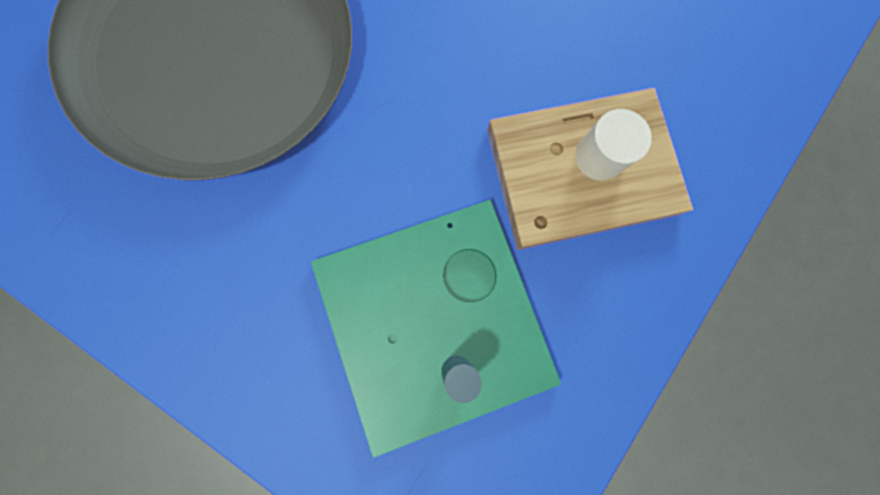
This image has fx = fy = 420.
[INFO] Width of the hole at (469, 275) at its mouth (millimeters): 37
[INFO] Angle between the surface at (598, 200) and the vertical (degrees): 90
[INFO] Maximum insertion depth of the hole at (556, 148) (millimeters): 5
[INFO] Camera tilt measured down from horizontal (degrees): 81
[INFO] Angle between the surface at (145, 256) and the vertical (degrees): 90
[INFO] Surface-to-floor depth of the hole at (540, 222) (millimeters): 11
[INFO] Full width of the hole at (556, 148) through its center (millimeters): 10
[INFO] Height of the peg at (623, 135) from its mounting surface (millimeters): 35
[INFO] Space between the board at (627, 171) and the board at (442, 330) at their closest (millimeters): 7
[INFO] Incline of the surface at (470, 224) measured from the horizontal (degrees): 0
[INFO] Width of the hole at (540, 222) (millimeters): 10
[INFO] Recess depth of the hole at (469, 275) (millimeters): 7
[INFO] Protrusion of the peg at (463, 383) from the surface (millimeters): 49
